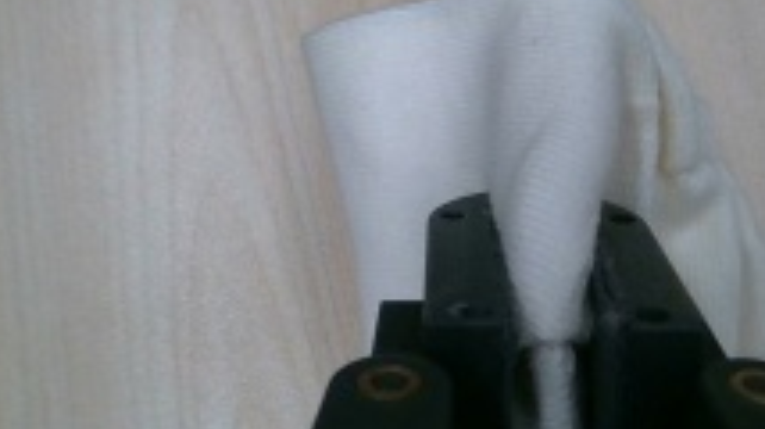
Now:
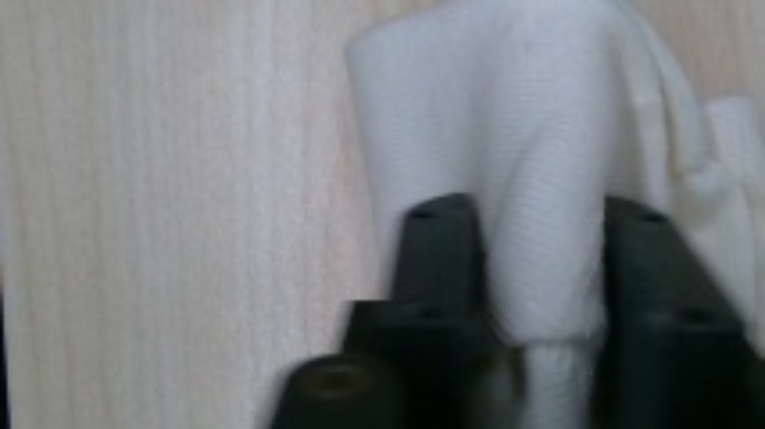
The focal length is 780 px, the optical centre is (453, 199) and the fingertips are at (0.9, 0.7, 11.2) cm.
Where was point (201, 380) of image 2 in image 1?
[85, 407]
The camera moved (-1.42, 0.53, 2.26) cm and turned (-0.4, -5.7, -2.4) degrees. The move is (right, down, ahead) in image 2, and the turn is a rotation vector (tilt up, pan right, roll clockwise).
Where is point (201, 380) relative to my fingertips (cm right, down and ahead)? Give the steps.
Match in image 1: (85, 407)
Lens distortion: small, but the point shifts too little to triangulate reliably
Depth by eye ≈ 13.5 cm
Right of the camera = (x - centre x) · depth / focal length = (201 - 453) · 13.5 / 780 = -4.4 cm
Down from the camera = (y - centre y) · depth / focal length = (380 - 199) · 13.5 / 780 = 3.1 cm
Offset = (right, down, depth) - fingertips = (-4.4, 3.1, 13.5) - (0.9, 0.7, 11.2) = (-5.3, 2.4, 2.3) cm
Is that point where the fingertips would close? no
